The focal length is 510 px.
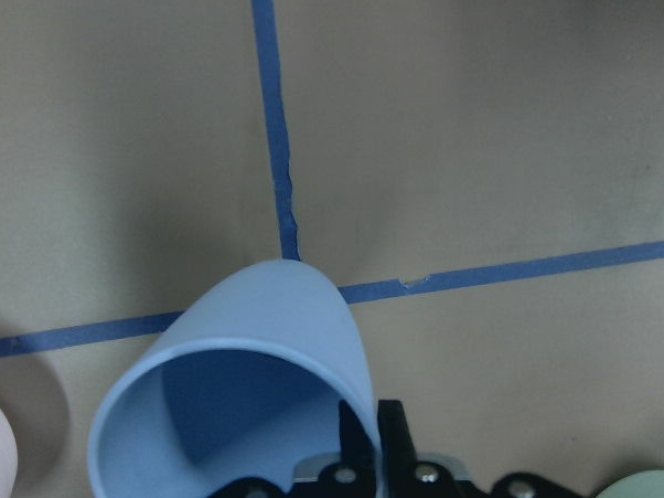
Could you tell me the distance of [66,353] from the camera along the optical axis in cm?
24.5

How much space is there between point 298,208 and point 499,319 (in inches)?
4.78

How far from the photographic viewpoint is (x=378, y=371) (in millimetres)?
268

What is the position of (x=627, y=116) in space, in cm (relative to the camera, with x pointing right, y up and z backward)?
(14.7, 6.6, -25.3)

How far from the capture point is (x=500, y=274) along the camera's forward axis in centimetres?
26.4

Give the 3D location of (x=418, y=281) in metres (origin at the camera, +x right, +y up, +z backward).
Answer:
(0.044, -0.016, -0.259)

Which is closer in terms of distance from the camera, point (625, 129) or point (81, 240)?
point (81, 240)

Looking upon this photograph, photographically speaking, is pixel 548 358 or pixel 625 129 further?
pixel 548 358

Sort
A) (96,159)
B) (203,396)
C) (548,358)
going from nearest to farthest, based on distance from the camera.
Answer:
(203,396) < (96,159) < (548,358)

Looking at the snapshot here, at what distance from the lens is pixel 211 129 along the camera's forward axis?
9.07 inches

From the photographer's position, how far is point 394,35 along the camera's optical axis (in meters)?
0.23

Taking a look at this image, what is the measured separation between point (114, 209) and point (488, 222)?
18.0 cm

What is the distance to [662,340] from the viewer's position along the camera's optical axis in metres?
0.28

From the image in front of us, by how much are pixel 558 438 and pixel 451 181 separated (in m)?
0.16

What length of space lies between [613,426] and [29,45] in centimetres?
35.5

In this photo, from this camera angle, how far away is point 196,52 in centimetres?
22.2

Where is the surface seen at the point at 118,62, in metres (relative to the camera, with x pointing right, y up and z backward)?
(-0.092, 0.081, -0.220)

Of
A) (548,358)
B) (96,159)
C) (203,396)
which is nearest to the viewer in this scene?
(203,396)

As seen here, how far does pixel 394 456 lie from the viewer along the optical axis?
120mm

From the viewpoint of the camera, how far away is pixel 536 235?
26.1 centimetres

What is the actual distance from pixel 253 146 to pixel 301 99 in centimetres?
3.1

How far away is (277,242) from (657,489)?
0.830 ft

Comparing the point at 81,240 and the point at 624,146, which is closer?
the point at 81,240
